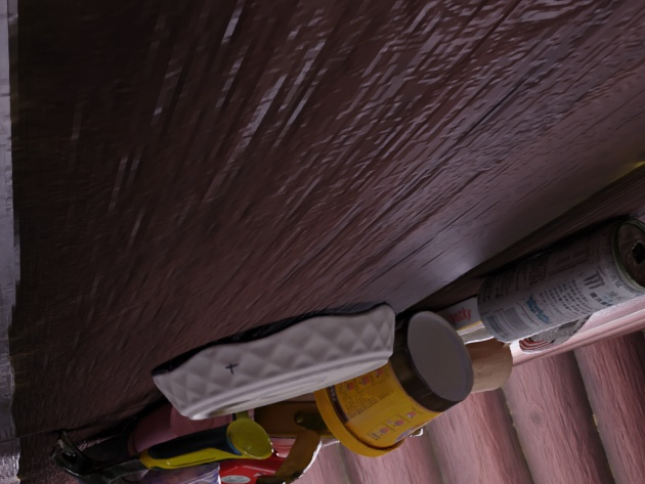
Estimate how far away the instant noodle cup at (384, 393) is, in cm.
89.1
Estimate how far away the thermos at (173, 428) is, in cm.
101.2
